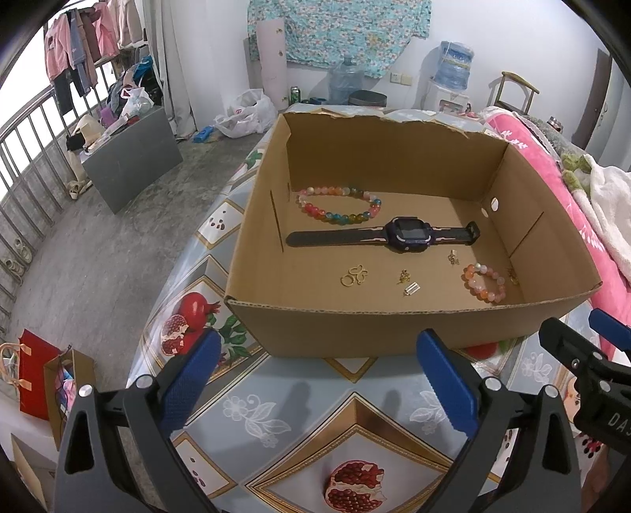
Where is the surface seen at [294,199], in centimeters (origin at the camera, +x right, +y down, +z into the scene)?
(-2.3, -7.4, 26.2)

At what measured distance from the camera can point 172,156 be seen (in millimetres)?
1036

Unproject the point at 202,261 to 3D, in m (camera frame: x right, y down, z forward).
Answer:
(-0.112, -0.006, 0.226)

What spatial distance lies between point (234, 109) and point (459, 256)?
1465 mm

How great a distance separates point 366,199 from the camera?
259mm

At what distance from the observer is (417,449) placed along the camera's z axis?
129 mm

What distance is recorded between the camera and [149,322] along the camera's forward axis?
0.200m

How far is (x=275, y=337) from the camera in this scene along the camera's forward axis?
126 mm

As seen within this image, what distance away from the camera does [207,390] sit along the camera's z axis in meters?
0.159

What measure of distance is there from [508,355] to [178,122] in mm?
1772

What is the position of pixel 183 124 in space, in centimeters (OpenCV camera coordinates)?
(-84.4, -91.1, 119.6)

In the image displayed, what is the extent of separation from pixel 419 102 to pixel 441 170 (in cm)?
167.3

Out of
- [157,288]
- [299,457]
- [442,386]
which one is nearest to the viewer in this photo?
[442,386]

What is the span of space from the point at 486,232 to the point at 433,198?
0.078 meters

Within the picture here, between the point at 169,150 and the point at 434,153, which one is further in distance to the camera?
the point at 169,150

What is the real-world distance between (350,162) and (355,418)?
235mm

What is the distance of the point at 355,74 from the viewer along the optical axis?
4.057 feet

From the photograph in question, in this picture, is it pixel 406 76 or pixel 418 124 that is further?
pixel 406 76

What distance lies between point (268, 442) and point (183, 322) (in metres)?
0.124

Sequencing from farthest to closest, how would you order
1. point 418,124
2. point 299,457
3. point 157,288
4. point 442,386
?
point 157,288 > point 418,124 > point 299,457 > point 442,386

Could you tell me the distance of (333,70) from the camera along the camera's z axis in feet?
4.037

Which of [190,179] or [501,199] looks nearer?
[501,199]

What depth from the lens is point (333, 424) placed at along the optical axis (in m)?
0.146
